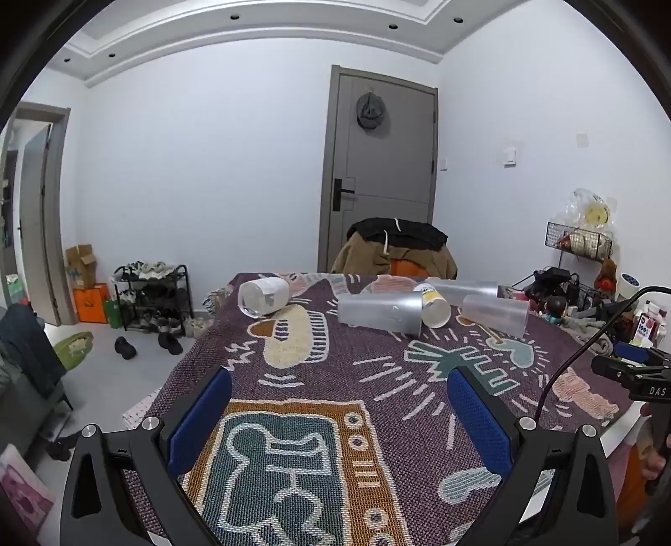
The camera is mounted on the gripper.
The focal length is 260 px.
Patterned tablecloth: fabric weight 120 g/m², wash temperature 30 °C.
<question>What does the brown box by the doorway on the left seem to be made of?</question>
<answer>It seems to be made of cardboard.</answer>
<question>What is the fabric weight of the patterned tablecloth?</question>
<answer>The tablecloth's fabric weight is 120 g/m².</answer>
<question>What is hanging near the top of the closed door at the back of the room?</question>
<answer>A dark grey cap</answer>
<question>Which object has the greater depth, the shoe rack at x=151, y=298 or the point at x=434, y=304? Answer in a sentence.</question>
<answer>The shoe rack lies farther out.</answer>
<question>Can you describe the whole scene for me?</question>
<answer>A white-walled room with grey doors is seen through a wide-angle lens, with a pair of blue-padded gripper jaws in the foreground. A table covered by a patterned purple cloth holds several cups or cylindrical containers lying on their sides and one standing up. Shoes sit on a rack to the left, and assorted items are crowded together on the right.</answer>
